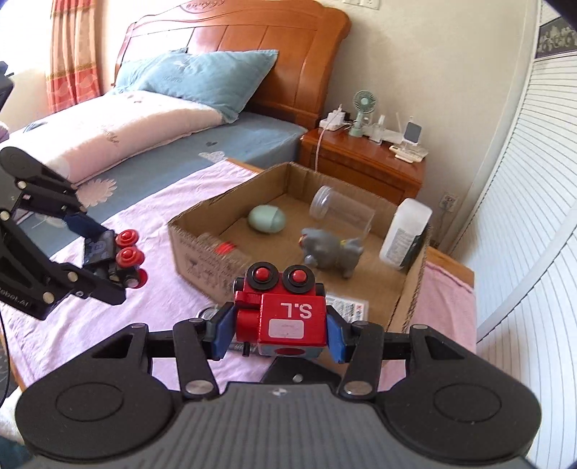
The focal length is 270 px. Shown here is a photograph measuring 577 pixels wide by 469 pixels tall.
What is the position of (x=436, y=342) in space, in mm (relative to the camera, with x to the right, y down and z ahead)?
(52, 32, 75)

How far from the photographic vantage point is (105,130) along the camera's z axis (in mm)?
605

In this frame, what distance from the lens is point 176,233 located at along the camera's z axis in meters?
0.260

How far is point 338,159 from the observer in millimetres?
926

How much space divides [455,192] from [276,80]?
3.297 feet

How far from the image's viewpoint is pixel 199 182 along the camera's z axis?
1.585 feet

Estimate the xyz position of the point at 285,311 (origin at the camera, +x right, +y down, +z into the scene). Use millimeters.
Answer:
(3, 32, 132)

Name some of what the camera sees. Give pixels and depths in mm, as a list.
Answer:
- red toy train car (289, 318): 130 mm
- black car (108, 253): 166 mm

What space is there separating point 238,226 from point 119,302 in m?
0.225

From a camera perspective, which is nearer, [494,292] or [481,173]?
[494,292]

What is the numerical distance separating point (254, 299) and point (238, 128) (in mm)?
969

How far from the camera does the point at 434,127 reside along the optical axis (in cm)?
99.6

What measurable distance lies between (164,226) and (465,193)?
130.9 cm

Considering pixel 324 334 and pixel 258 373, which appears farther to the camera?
pixel 258 373

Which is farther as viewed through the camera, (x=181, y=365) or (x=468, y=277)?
(x=468, y=277)

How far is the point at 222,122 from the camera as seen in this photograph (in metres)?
0.963

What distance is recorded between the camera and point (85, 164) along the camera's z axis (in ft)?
1.797

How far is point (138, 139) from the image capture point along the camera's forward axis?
68.3cm
